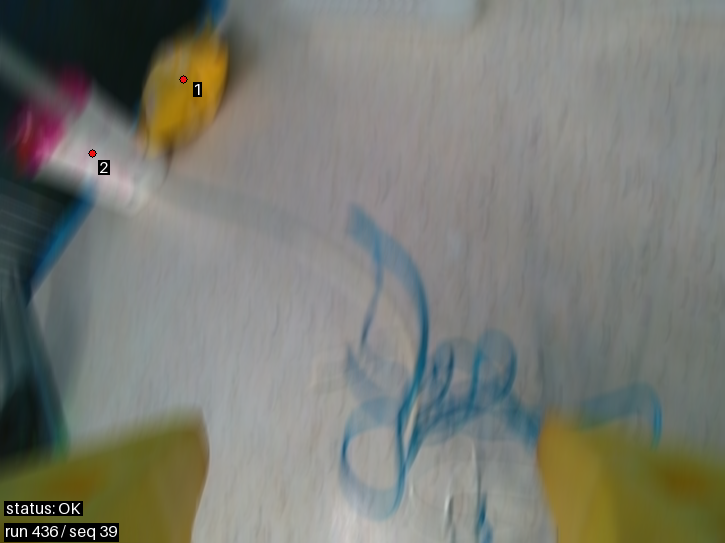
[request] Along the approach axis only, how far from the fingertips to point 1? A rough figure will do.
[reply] 0.37 m
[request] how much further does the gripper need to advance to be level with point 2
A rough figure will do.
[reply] 0.32 m
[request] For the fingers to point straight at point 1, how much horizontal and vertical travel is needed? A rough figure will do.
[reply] left 0.17 m, then up 0.06 m
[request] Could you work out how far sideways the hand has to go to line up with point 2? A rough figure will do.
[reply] left 0.24 m
